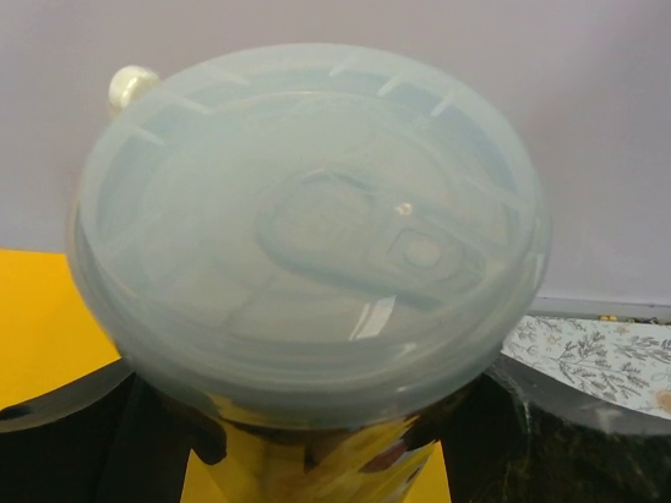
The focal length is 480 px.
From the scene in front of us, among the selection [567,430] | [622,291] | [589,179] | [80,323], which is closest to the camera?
[567,430]

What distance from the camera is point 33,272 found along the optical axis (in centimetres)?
22.8

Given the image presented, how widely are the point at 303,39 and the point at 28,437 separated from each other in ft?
1.308

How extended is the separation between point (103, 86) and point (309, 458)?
0.464m

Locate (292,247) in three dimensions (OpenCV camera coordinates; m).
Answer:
(-0.007, -0.001, 0.075)

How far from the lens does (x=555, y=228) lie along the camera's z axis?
1.837 ft

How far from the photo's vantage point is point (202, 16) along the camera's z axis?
39.1 centimetres

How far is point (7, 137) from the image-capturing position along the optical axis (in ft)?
1.635

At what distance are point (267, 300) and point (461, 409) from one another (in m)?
0.063

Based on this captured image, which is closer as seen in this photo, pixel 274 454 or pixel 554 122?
pixel 274 454

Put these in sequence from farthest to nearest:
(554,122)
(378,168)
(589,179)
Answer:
(589,179) > (554,122) > (378,168)

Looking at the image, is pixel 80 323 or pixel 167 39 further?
pixel 167 39

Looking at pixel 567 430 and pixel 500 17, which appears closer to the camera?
pixel 567 430

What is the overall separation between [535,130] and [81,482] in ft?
1.561

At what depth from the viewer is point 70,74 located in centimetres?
43.6

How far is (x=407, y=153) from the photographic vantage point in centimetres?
8.8

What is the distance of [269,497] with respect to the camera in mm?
104

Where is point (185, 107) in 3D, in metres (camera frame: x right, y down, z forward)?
(-0.029, -0.028, 0.092)

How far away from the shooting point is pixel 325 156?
86 mm

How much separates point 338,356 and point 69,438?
41 millimetres

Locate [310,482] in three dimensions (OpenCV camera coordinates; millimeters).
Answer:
(-5, 44, 90)

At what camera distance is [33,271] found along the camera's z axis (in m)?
0.229

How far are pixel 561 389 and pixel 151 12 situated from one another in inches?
16.60
